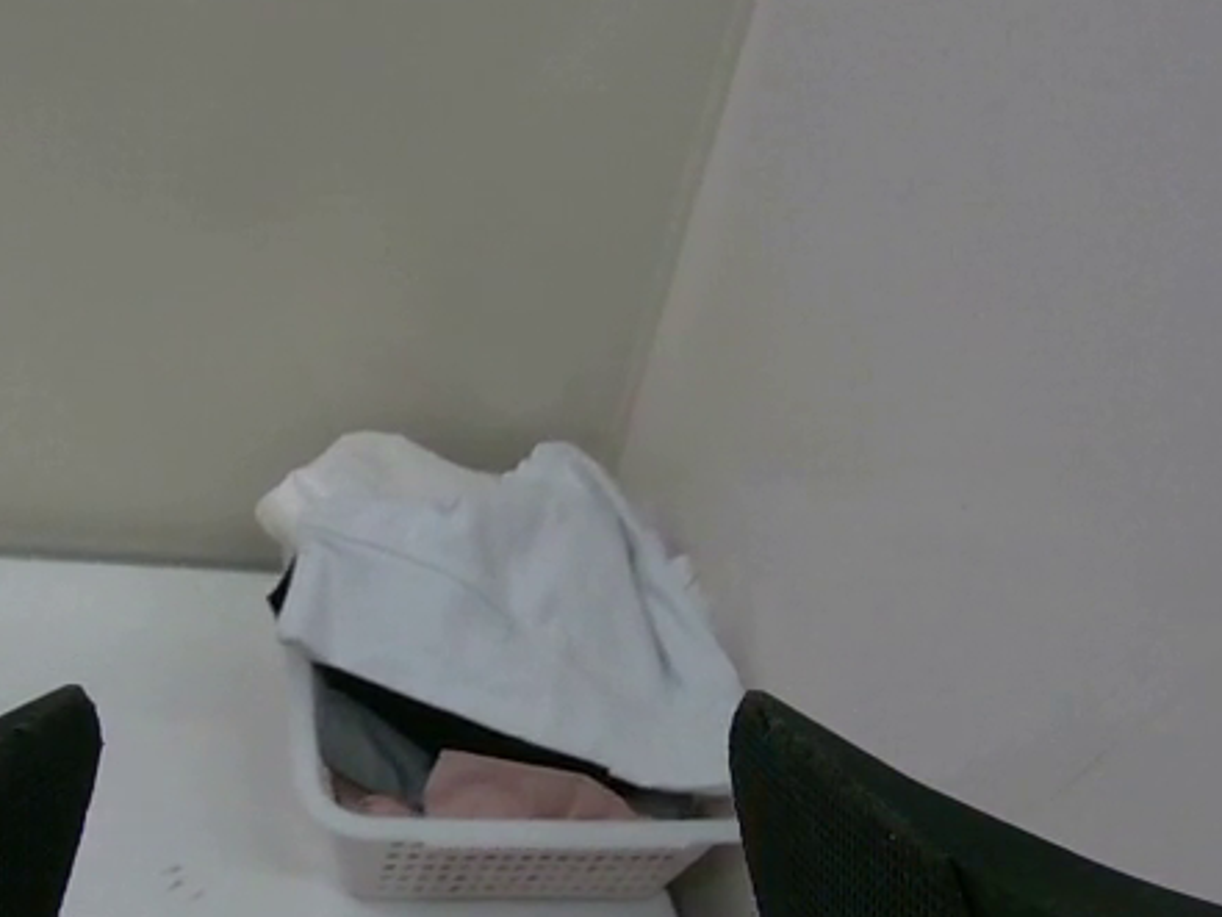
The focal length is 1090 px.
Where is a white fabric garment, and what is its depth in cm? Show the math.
Pixel: (519, 605)
Edges: (312, 502), (732, 666)
Span in the image = √((732 - 312)² + (666 - 502)²) = 451 px
True span ≈ 26.7 cm
Distance = focal length · true span / span in the image = 1090 · 26.7 / 451 = 64.5 cm
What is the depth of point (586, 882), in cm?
62.6
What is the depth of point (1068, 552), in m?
0.411
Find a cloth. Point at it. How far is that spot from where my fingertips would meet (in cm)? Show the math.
Where the fingertips would meet: pixel (411, 711), depth ≈ 14.9 cm
Cloth: pixel (469, 785), depth ≈ 56.9 cm
Ahead = object depth - fingertip depth = 56.9 - 14.9 = 42.0 cm
Right of the fingertips ≈ 1.4 cm
Down from the fingertips ≈ 9.3 cm
Straight-line distance = √(ahead² + right² + down²) = √(42.0² + 1.4² + 9.3²) = 43.0 cm
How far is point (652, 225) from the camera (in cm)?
76.0
